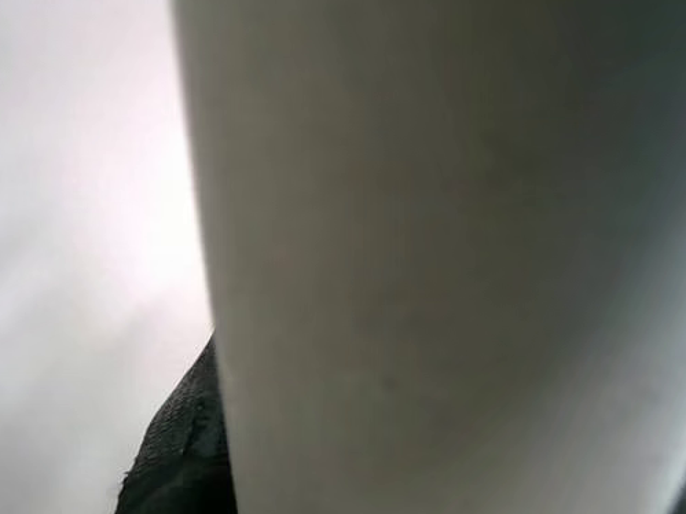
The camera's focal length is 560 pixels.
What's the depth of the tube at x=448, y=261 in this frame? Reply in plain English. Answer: 6.9 cm, roughly.
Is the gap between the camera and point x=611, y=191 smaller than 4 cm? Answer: No
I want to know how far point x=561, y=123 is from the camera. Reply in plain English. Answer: About 7.0 cm from the camera.
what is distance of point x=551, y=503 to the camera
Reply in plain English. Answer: Point x=551, y=503 sits about 6.7 cm away.
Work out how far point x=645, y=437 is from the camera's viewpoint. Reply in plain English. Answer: The depth is 7.0 cm.
